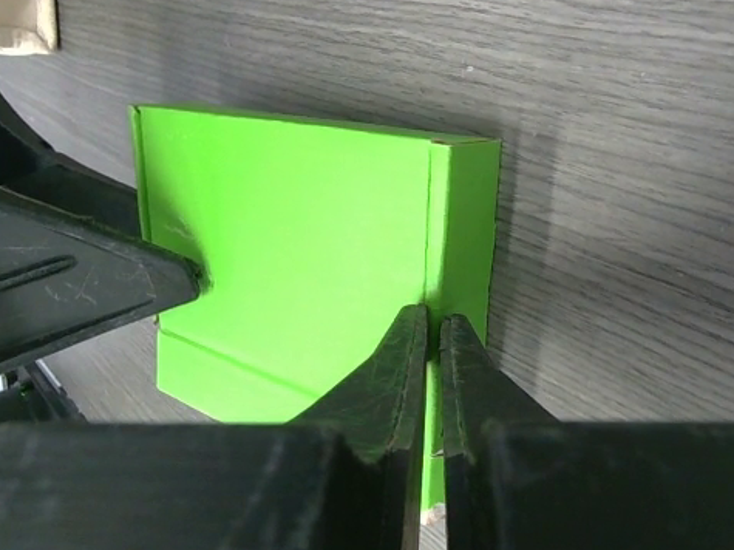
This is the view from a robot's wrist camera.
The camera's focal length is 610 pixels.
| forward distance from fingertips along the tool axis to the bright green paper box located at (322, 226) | 2.6 centimeters. |
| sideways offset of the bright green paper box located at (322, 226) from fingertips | 3.0 centimeters left. |
